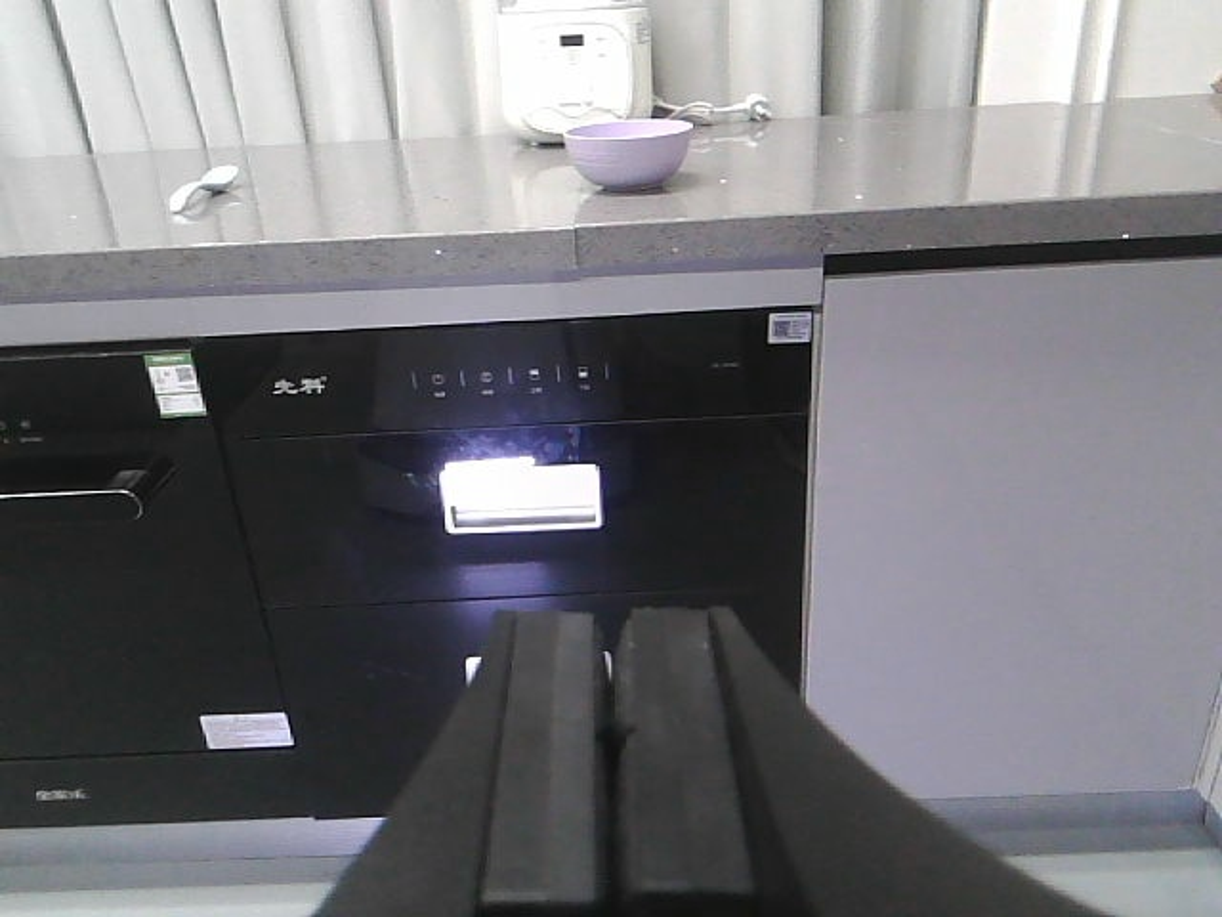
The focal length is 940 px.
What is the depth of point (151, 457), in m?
0.949
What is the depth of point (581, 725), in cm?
8.7
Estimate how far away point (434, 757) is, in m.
0.084
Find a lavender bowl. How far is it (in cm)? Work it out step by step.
Position in the image: (634, 153)
Edges: (569, 154), (684, 154)
Apparent size = 684 − 569 = 115 px
True size ≈ 11.4 cm
Distance from the camera = focal length × true size ÷ apparent size = 940 × 11.4 ÷ 115 = 93.2 cm
